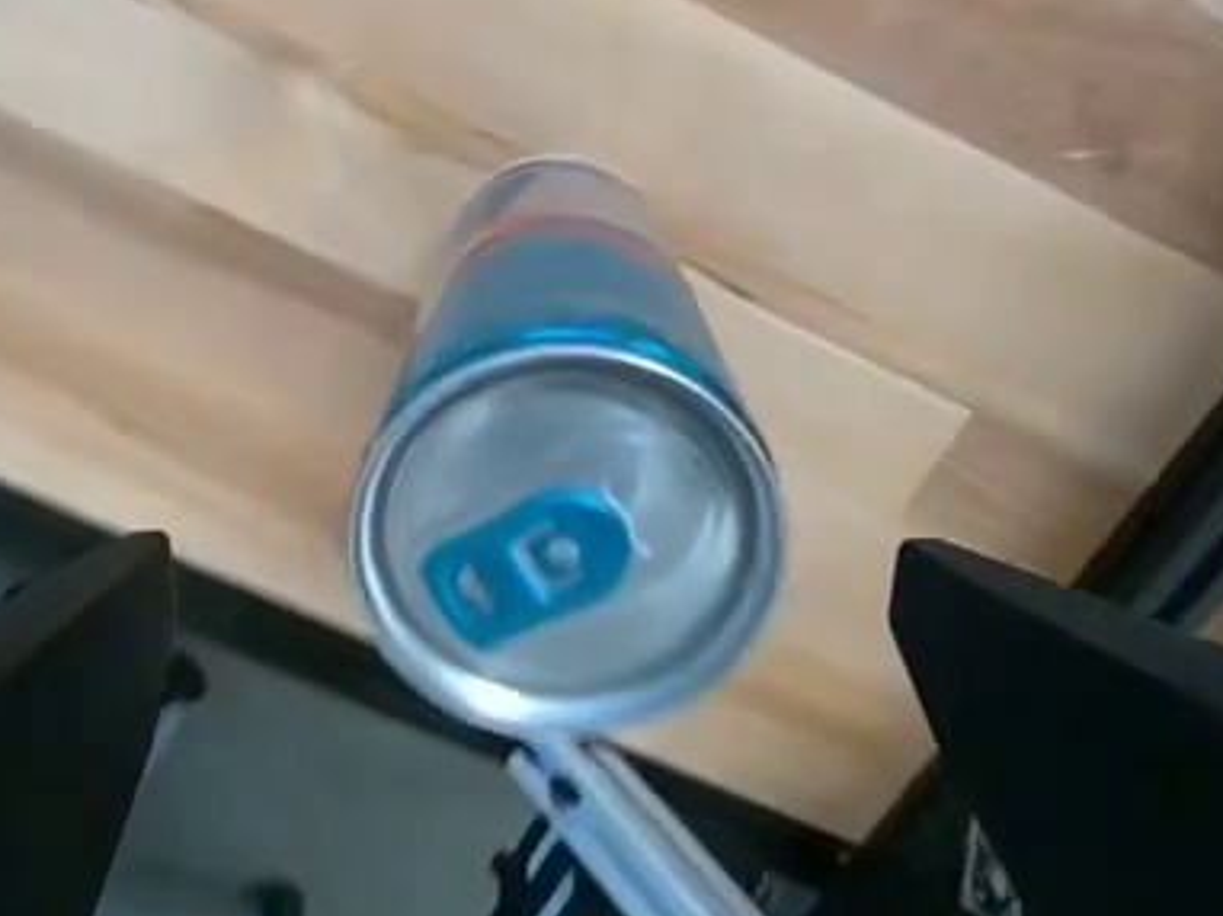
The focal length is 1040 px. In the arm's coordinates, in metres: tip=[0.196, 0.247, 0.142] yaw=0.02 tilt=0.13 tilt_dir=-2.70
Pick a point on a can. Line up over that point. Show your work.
Can: at (565, 520)
Spot straight below the gripper: (566, 515)
Offset right in the image ≈ 0.000 m
Offset up in the image ≈ -0.001 m
Image right, in the arm's axes = (cos(yaw), sin(yaw)) = (cos(0.02), sin(0.02)) = (1.000, 0.020)
Image up, in the arm's axes = (-sin(yaw), cos(yaw)) = (-0.020, 1.000)
Move = offset right × image right + offset up × image up = 0.000 × (1.000, 0.020) + (-0.001) × (-0.020, 1.000) = (0.000, -0.001) m
Target = tip + move = (0.196, 0.247) + (0.000, -0.001) = (0.196, 0.246) m
Length of the move = √(0.000² + (-0.001)²) = 0.001 m
Lined up already (within 0.02 m)? 0.001 < 0.02, so yes
